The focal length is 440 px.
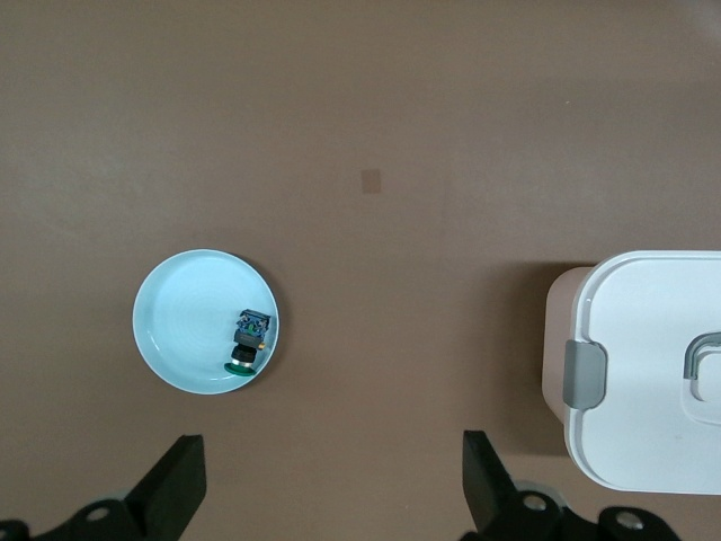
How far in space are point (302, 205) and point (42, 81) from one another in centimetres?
36.5

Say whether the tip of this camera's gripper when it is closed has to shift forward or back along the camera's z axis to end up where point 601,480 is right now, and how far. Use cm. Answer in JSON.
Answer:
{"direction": "forward", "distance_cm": 25.9}

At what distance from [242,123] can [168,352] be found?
309 millimetres

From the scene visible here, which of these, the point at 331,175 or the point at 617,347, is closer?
the point at 617,347

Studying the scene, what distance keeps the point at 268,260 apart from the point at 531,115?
0.380m

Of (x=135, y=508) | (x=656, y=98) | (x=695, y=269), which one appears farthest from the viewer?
(x=656, y=98)

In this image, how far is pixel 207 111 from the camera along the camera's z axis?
549 mm

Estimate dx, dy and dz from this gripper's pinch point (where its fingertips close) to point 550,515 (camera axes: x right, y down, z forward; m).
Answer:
(0.053, -0.008, -0.066)

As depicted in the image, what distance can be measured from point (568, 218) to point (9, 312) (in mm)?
737

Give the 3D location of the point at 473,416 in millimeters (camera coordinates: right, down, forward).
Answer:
(144, 186, 574)

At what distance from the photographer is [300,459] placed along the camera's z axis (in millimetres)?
580

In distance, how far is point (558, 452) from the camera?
57.6 centimetres

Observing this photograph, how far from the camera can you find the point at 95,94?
549 millimetres

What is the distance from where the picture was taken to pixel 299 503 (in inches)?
22.99

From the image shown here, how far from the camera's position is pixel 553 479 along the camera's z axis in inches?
22.79

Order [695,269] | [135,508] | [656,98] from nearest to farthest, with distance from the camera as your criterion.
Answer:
[135,508] < [695,269] < [656,98]

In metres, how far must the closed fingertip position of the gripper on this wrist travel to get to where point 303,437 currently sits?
0.446

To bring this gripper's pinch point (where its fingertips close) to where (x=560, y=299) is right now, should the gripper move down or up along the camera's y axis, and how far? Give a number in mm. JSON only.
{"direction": "up", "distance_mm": 36}

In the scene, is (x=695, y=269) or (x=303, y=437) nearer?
(x=695, y=269)

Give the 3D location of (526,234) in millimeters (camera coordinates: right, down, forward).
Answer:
(208, -52, 557)

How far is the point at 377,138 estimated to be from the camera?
0.550 m

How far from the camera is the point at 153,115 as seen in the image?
1.803ft

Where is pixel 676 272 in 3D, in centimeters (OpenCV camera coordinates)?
(29.2, -0.3, 40.5)

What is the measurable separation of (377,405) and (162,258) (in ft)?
1.112

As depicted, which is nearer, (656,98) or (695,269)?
(695,269)

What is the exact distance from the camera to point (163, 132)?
0.551 meters

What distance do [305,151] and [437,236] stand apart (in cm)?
19.9
